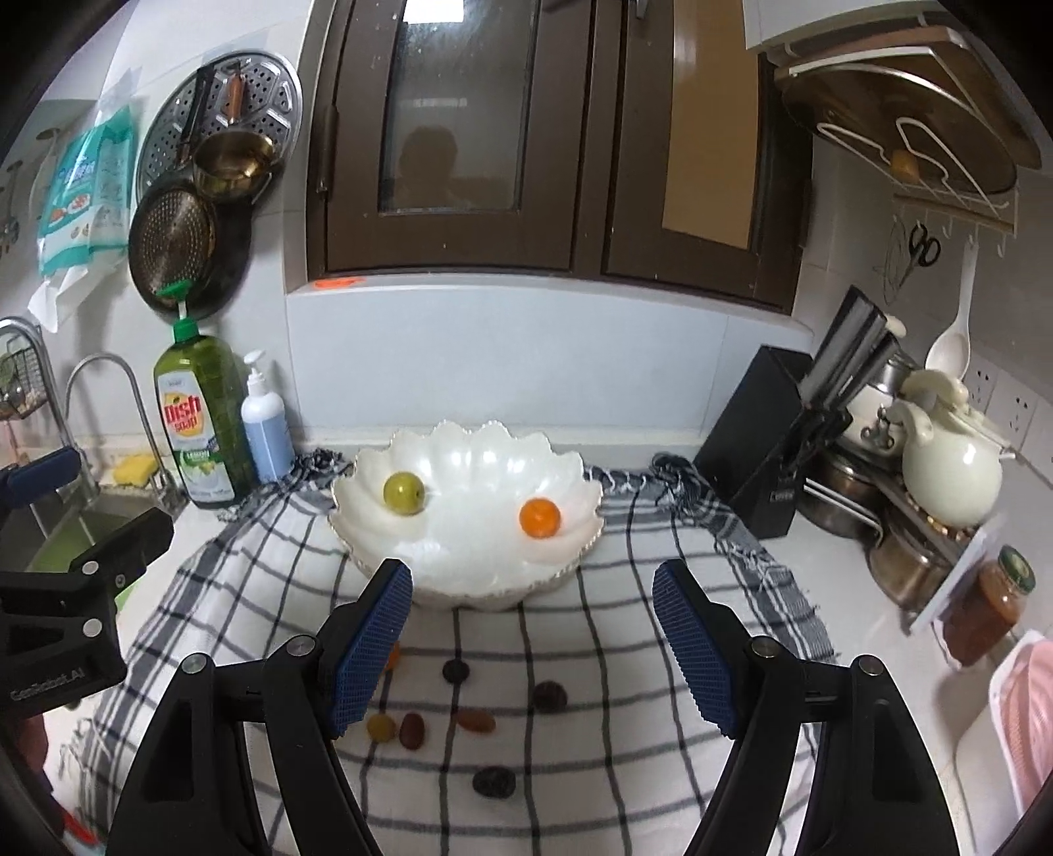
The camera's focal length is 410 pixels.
Keeping the green dish soap bottle where it is, which way must the orange fruit at [539, 515] be moved to reach it, right or left?
left
For the green dish soap bottle to end up at the green round fruit at [403, 492], does it shift right or left?
right
Quick check: is the orange fruit at [539, 515] less than 2.8 cm wide? Answer yes or no.
no
